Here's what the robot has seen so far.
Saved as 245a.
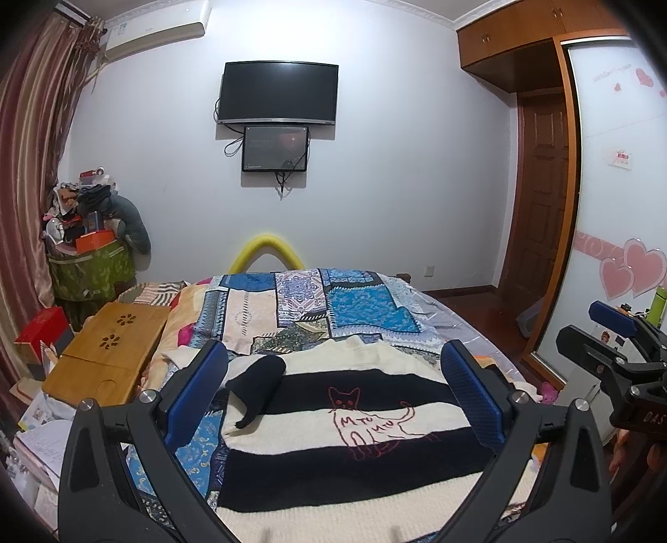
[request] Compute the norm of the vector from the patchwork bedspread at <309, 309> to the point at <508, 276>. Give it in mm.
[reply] about 2119 millimetres
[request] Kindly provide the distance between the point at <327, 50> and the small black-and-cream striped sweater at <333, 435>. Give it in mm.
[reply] about 1973 millimetres
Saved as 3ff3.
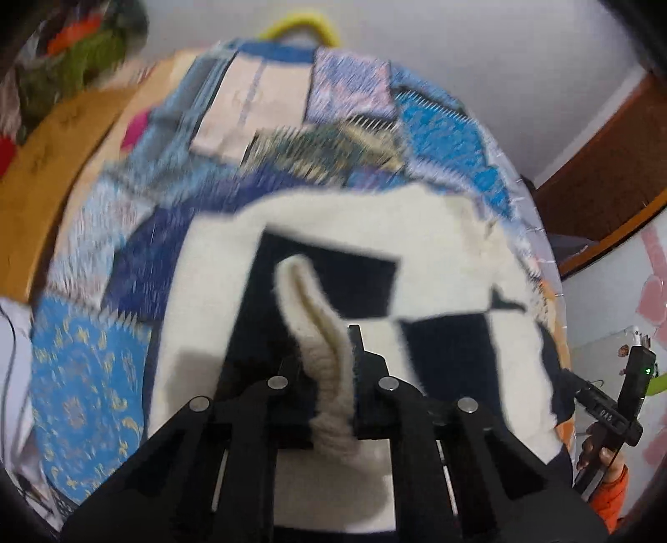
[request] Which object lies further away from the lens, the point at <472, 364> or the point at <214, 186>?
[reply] the point at <214, 186>
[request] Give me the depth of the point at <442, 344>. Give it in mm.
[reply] about 164 millimetres
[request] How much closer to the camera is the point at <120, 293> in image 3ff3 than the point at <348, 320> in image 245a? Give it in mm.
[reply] 519 millimetres
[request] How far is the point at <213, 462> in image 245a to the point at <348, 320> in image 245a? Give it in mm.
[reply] about 499 millimetres
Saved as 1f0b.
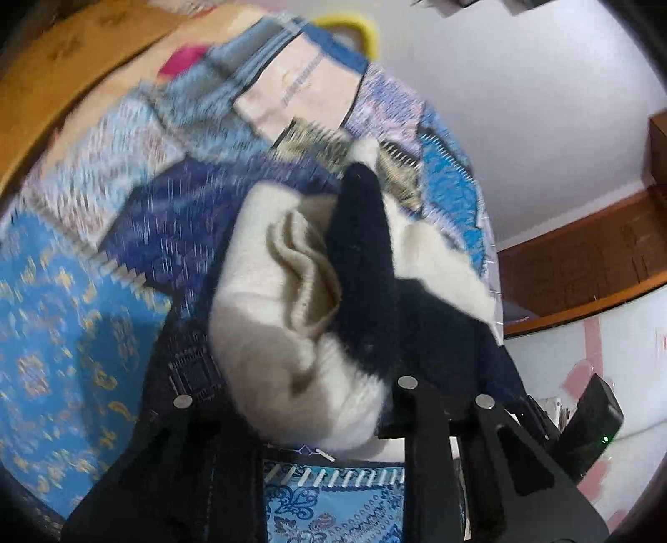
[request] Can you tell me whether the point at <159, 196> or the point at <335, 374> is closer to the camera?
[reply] the point at <335, 374>
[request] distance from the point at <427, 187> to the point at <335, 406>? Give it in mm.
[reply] about 401 millimetres
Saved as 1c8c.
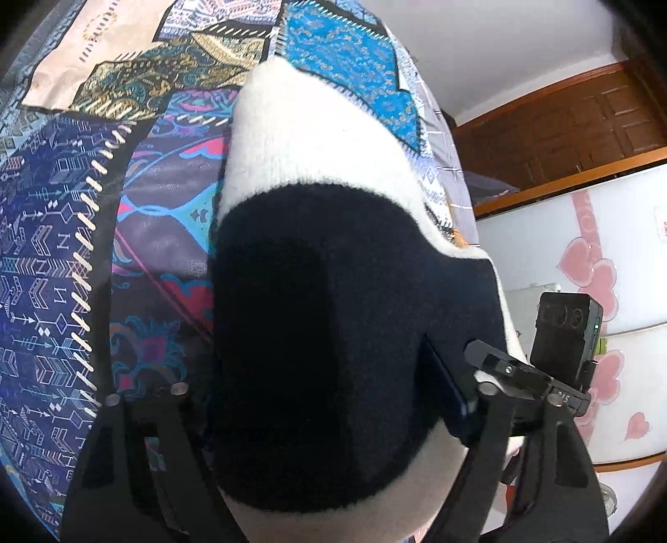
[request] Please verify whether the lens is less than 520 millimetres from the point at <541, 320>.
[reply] yes
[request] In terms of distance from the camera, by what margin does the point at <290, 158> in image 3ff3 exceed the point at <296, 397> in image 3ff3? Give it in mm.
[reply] about 216 millimetres
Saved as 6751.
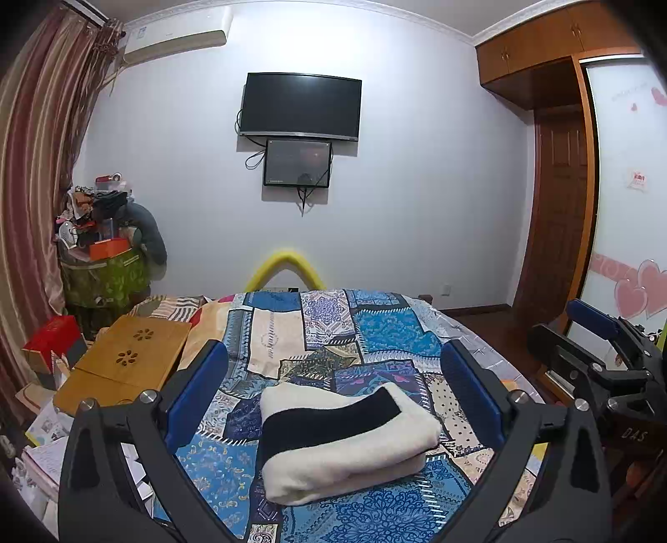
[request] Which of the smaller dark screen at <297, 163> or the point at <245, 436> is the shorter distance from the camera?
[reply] the point at <245, 436>
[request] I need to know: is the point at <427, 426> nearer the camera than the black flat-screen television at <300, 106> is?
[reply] yes
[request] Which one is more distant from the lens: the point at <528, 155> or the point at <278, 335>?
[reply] the point at <528, 155>
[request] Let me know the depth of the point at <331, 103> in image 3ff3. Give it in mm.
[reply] about 388 millimetres
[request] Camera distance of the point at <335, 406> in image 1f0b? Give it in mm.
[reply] about 76 millimetres
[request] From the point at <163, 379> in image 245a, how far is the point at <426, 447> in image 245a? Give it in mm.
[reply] about 533 millimetres
